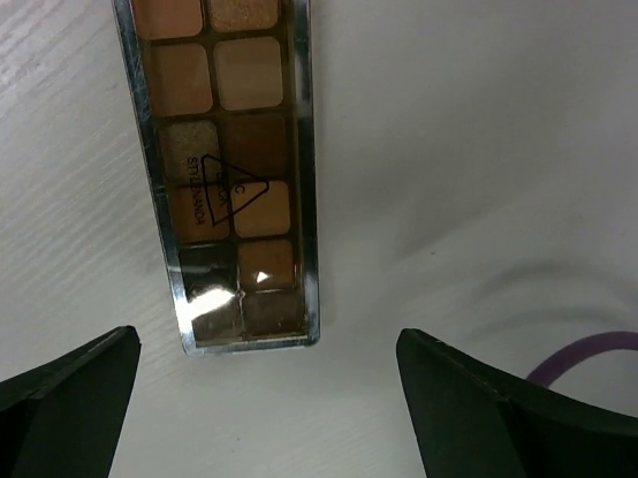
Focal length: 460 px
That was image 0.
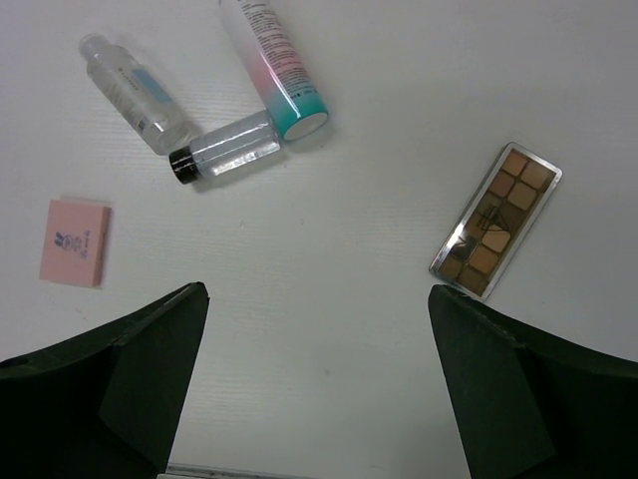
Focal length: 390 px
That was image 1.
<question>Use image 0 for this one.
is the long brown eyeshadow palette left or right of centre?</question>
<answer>Left.</answer>
